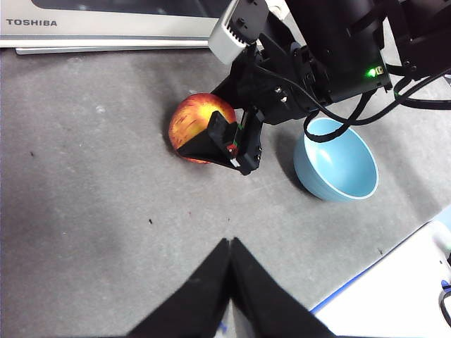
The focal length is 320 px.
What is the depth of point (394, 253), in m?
0.465
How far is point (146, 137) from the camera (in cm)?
36.2
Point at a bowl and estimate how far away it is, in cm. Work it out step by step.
Pixel: (337, 169)
Edges: (295, 170), (375, 161)
Size in the image = √((375 - 295)² + (170 - 161)²) = 81 px
Actual size ≈ 11.5 cm
Distance from the camera = focal length × actual size / size in the image = 320 × 11.5 / 81 = 45.4 cm
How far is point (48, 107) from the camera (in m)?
0.326
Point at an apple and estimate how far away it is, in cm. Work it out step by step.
Pixel: (190, 120)
Edges: (169, 129), (225, 102)
Size in the image = √((225 - 169)² + (129 - 102)²) = 62 px
Actual size ≈ 6.8 cm
Distance from the camera = focal length × actual size / size in the image = 320 × 6.8 / 62 = 35.1 cm
